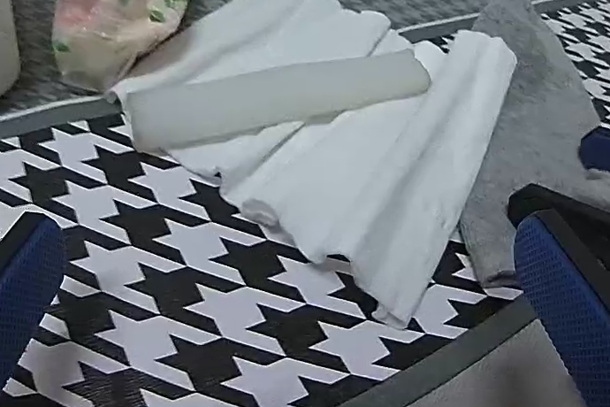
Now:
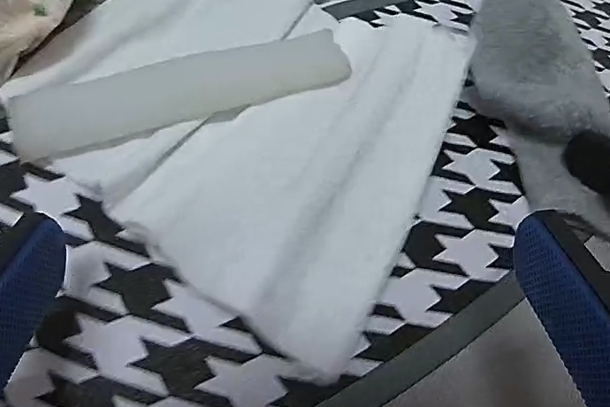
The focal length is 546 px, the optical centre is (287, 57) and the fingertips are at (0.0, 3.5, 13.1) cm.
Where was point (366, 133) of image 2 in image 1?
[428, 139]
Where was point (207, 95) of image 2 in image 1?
[306, 101]
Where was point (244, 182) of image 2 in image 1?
[344, 174]
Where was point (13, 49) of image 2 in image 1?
[132, 49]
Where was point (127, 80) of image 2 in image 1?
[235, 84]
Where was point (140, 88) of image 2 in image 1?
[247, 92]
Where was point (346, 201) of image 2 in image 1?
[412, 198]
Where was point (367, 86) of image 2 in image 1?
[430, 100]
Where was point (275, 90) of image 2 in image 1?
[365, 99]
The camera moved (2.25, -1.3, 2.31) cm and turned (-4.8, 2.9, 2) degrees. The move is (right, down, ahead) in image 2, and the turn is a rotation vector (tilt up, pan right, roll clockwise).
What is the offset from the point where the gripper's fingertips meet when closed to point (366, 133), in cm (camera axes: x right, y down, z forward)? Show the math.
Match in image 1: (428, 139)
Lens distortion: too large to triangulate
Estimated depth ≈ 16.4 cm
Right of the camera = (x - centre x) × depth / focal length = (366 - 287) × 16.4 / 546 = 2.4 cm
Down from the camera = (y - centre y) × depth / focal length = (133 - 57) × 16.4 / 546 = 2.3 cm
Offset = (right, down, depth) - fingertips = (2.4, 2.3, 16.4) - (0.0, 3.5, 13.1) = (2.4, -1.2, 3.3) cm
If I closed now, would that point be between the fingertips? no
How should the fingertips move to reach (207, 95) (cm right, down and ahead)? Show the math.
Match in image 1: (306, 101)
Lens distortion: small
With the camera's turn undone = (306, 101) rotated by (4.8, -2.9, -2) degrees = (279, 55)
Shift in x = 279 - 207 = 72 px
Pixels from centre = 279 - 287 = -8 px
Depth = (focal length × move right - pixels from centre × move ahead) / shift = (546 × 2.25 - (-8) × 2.31) / 72 = (1228.5 - (-18.48)) / 72 = 1246.98 / 72 = 17.3 cm
Right of the camera = (x - centre x) × depth / focal length = (207 - 287) × 17.3 / 546 = -2.5 cm
Down from the camera = (y - centre y) × depth / focal length = (95 - 57) × 17.3 / 546 = 1.2 cm
Offset = (right, down, depth) - fingertips = (-2.5, 1.2, 17.3) - (0.0, 3.5, 13.1) = (-2.5, -2.3, 4.2) cm
If I closed now, would that point be between the fingertips? no
